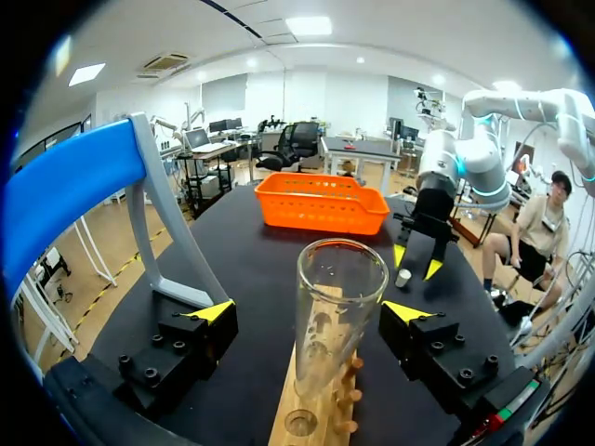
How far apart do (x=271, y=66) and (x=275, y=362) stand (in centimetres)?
554.7

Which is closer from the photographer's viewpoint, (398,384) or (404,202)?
(398,384)

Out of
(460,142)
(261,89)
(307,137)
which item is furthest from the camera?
(261,89)

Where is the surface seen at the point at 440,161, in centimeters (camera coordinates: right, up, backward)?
(27.7, 14.9, -32.4)

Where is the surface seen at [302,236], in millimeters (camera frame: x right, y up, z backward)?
(-9, -9, -426)

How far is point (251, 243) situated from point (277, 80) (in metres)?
5.536

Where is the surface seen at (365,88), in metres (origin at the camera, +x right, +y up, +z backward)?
(1.492, 3.653, -3.873)

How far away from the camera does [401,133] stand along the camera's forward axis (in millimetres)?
4094

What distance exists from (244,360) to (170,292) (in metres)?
0.168

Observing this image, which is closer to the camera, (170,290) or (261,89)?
(170,290)

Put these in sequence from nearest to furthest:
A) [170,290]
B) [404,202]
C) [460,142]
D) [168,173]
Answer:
[170,290] < [460,142] < [404,202] < [168,173]

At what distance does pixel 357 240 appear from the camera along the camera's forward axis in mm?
420

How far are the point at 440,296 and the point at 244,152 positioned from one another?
193.49 inches

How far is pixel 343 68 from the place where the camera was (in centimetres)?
359.5

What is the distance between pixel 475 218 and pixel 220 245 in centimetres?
361.0

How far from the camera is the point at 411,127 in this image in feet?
13.279

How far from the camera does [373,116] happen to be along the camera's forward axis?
425.6 centimetres

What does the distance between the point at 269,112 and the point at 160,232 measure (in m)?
4.362

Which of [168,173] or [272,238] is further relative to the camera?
[168,173]

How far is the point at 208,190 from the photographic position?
2266mm

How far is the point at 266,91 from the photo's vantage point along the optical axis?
13.986ft

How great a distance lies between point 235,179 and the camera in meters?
3.115

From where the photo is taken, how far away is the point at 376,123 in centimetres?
433.6
